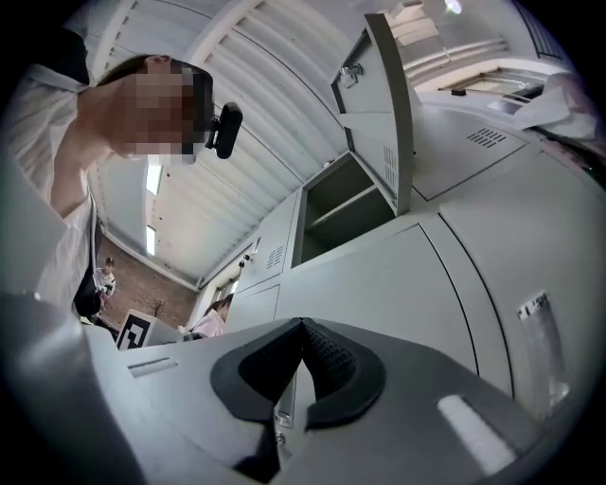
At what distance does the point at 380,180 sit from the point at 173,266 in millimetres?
4726

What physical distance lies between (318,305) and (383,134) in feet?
0.904

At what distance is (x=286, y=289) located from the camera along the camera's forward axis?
293 mm

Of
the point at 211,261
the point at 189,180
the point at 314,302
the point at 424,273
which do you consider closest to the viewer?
the point at 424,273

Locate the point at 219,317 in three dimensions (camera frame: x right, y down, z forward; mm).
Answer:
(-536, 466, 772)

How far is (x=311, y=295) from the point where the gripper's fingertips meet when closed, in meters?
0.130

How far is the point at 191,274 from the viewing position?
341.0 cm

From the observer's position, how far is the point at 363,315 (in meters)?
0.153

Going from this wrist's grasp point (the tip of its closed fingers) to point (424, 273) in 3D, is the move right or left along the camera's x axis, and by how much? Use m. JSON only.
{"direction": "right", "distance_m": 0.140}

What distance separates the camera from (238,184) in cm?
164.4

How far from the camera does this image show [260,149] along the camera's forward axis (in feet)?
4.384

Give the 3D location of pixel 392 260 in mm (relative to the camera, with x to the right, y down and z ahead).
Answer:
(114, 20, 167)

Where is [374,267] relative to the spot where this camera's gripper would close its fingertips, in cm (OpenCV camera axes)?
(10.2, -2.2, 7.4)

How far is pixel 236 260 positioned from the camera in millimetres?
2372

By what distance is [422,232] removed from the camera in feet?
0.504

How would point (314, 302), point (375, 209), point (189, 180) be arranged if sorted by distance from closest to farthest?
point (314, 302) < point (375, 209) < point (189, 180)

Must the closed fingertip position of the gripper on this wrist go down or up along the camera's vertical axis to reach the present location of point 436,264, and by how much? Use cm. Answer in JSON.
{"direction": "up", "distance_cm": 3.1}

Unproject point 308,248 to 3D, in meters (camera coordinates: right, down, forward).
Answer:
(0.013, 0.013, 0.420)

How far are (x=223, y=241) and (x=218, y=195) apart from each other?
3.128 feet

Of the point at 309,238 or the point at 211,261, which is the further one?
the point at 211,261

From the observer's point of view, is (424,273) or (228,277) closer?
(424,273)

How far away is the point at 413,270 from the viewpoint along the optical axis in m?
0.140

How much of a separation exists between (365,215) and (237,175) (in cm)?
169.7

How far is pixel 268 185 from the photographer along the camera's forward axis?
1.659 m

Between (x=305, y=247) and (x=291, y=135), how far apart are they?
55.39 inches

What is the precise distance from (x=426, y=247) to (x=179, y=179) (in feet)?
8.278

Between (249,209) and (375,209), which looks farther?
(249,209)
